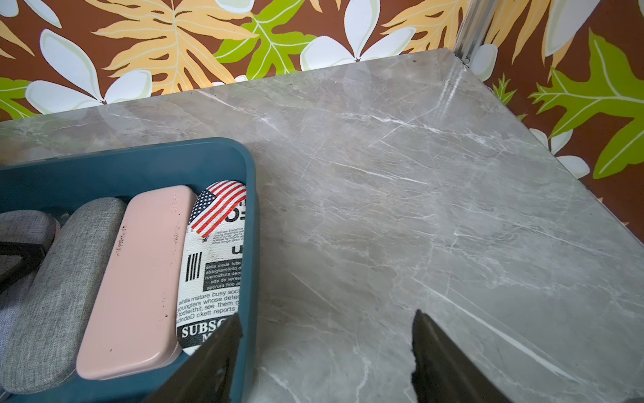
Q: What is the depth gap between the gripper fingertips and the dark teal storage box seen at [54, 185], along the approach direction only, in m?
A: 0.165m
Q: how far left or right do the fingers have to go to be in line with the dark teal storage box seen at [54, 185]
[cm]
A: 29.6cm to the left
